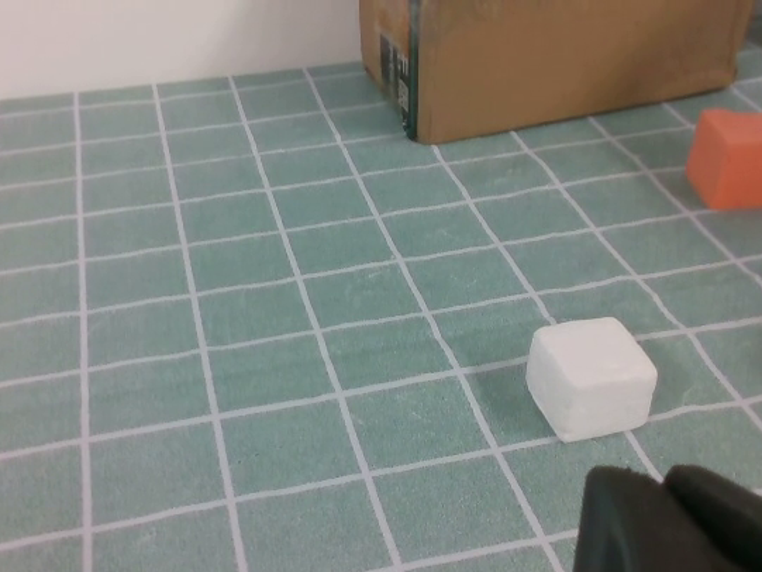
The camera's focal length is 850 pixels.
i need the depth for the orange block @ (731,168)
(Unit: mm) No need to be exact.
414 mm
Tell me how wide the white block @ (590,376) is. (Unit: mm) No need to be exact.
46 mm
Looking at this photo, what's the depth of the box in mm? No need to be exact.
462 mm
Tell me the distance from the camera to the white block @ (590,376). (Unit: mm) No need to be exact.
305 mm
